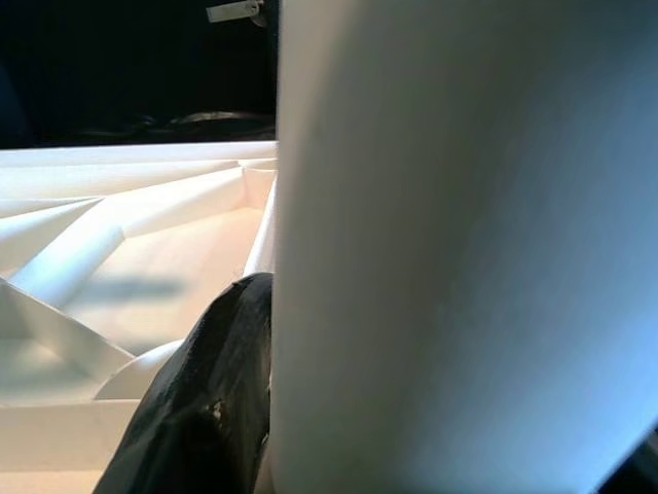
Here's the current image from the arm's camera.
Tell me how far into the scene the spot at pixel [220, 383] sits, measured from the camera. Reply in plain English. It's about 6.2 centimetres away.
Estimate how far from the lens the spot at pixel [418, 135] is. Reply in plain English. About 4.6 centimetres from the camera.
What's the camera's distance to the spot at pixel [393, 124]? Reply in plain English. I'd say 4.7 centimetres.
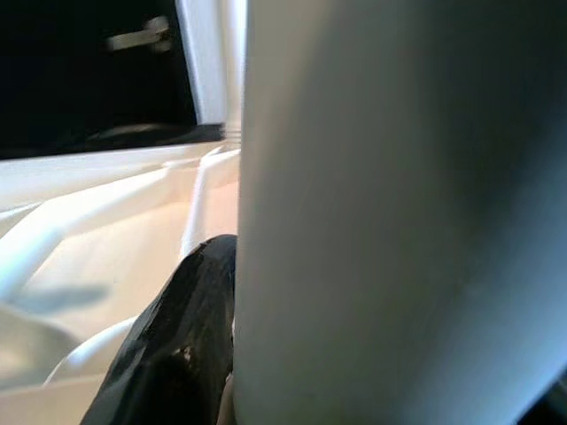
Tell me how far into the scene the spot at pixel [436, 136] sits, measured from the camera. Reply in plain English. It's about 4.6 centimetres away.
Estimate how far from the lens the spot at pixel [480, 140] is. Reply in plain English. About 4.4 centimetres from the camera.
What's the camera's distance to the spot at pixel [194, 282]? Reply in plain English. I'd say 6.9 centimetres.
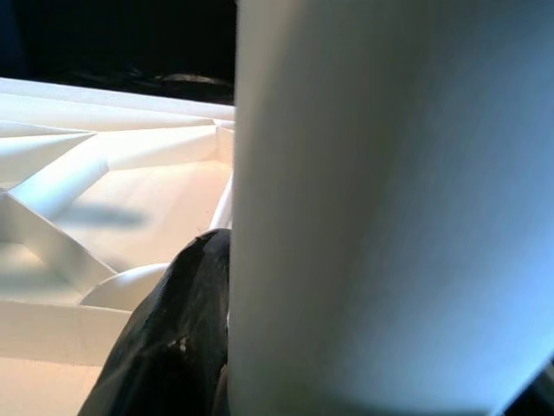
Tell me how far into the scene the spot at pixel [499, 232] sits, measured from the camera. Reply in plain English. It's about 4.8 centimetres away.
Estimate how far from the lens the spot at pixel [170, 314] is. Reply in plain English. About 6.1 centimetres from the camera.
What's the camera's distance to the spot at pixel [472, 211]? Reply in plain English. I'd say 4.7 centimetres.
